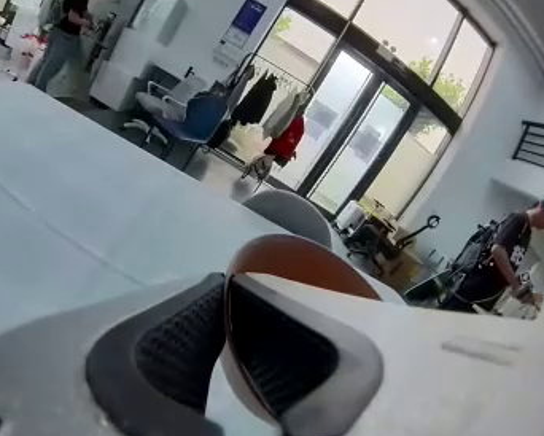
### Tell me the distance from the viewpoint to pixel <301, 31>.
Around 2804 mm

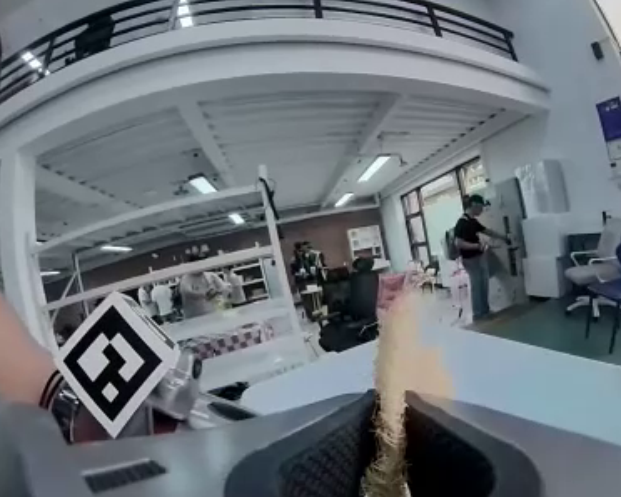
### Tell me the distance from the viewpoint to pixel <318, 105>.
Around 2586 mm

